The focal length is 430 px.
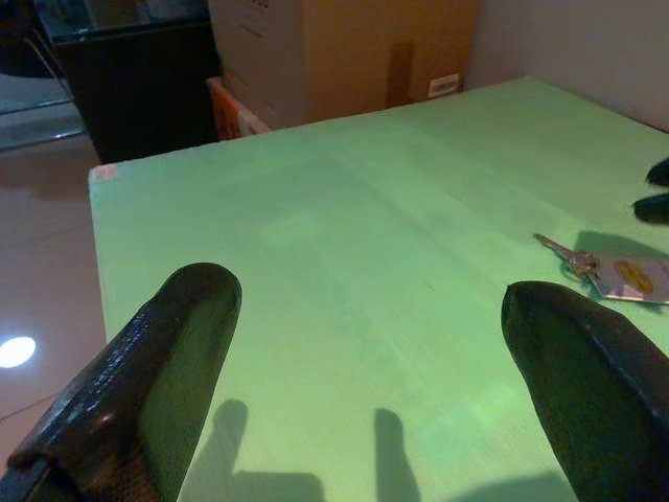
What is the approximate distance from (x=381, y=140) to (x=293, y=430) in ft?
1.072

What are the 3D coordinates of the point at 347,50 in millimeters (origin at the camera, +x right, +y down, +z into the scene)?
(9, -258, 541)

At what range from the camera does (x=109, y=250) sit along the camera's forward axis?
0.301m

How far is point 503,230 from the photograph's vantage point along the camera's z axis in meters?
0.338

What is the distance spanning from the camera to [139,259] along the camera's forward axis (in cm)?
29.4

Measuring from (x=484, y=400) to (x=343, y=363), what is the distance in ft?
0.252

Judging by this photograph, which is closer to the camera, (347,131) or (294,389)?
(294,389)

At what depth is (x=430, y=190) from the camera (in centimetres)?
38.0

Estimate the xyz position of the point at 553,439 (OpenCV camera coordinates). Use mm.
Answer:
(41, 36, 80)

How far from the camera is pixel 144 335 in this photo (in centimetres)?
6.7

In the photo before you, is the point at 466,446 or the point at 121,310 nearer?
the point at 466,446

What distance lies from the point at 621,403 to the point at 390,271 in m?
0.234

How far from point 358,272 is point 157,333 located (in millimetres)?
230

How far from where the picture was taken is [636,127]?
50.5 centimetres

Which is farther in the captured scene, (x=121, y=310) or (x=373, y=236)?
(x=373, y=236)

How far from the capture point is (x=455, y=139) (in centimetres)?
46.0

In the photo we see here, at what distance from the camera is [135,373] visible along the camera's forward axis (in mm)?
61
